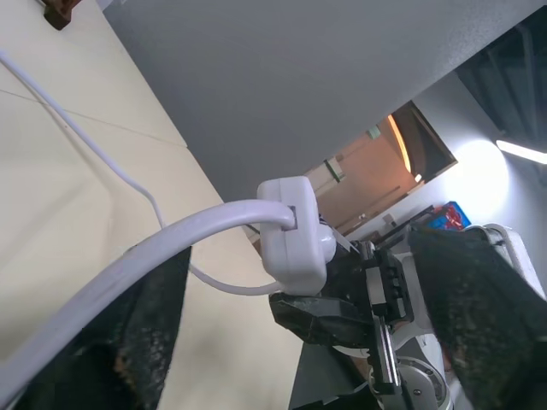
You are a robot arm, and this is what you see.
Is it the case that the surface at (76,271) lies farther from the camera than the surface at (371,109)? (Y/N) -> N.
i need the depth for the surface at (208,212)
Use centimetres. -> About 7.7 centimeters.
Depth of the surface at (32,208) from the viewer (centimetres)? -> About 23.0 centimeters.
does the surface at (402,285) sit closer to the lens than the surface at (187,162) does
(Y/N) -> Y.
